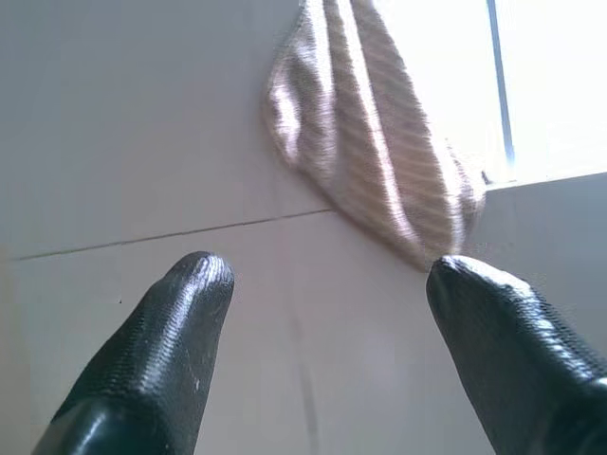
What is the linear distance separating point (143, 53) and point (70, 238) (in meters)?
0.143

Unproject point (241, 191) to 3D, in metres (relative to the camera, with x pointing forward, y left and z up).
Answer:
(0.292, 0.048, 0.029)

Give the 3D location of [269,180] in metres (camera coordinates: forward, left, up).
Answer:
(0.295, 0.026, 0.037)

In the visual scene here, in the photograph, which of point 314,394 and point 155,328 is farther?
point 314,394

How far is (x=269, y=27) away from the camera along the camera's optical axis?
0.288 metres

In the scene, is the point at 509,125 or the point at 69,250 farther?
the point at 509,125

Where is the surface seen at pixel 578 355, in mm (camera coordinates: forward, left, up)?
(59, -43, -20)

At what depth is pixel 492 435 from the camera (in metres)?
0.074

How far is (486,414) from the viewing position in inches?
2.99

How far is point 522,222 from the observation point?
1.109 ft

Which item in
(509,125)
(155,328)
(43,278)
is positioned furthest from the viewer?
(509,125)

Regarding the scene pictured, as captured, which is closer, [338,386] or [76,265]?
[76,265]

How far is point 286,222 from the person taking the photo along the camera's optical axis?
0.300 metres

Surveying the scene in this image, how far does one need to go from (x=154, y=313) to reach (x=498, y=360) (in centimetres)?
6.4

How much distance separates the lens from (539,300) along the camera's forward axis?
71mm

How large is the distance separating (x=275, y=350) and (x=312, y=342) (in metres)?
0.031

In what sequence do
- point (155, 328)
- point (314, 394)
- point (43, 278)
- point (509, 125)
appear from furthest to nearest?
point (509, 125), point (314, 394), point (43, 278), point (155, 328)

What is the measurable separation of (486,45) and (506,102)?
6.7cm

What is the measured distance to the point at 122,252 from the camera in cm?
28.0

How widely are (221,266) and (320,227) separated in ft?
0.702

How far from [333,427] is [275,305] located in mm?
119

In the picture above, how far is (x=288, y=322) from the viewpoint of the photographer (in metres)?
0.308

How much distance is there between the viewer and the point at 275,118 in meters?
0.290
